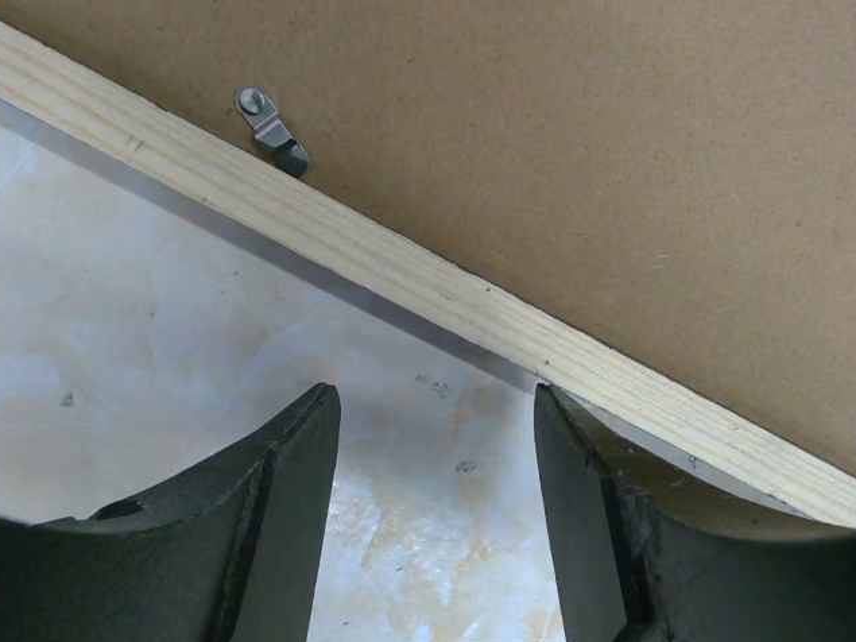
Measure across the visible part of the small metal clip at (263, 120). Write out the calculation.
True size ≈ 2.5 cm
Edges: (243, 90), (301, 176)
Apparent size = √((301 - 243)² + (176 - 90)²) = 104 px
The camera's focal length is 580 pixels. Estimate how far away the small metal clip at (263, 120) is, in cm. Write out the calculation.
Distance = focal length · true size / apparent size = 580 · 2.5 / 104 = 13.9 cm
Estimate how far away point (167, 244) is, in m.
0.150
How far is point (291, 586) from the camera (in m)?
0.101
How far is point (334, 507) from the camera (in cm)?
16.5
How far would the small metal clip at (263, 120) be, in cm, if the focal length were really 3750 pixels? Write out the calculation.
Distance = focal length · true size / apparent size = 3750 · 2.5 / 104 = 90.1 cm
